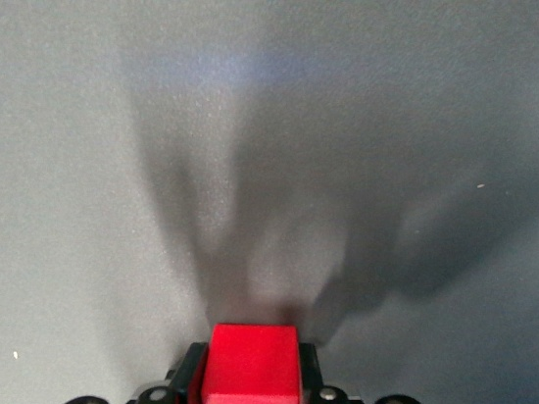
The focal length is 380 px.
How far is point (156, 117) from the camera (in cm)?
12.0
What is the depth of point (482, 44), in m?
0.104
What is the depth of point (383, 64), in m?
0.108
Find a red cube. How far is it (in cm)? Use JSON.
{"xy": [253, 384], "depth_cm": 12.9}
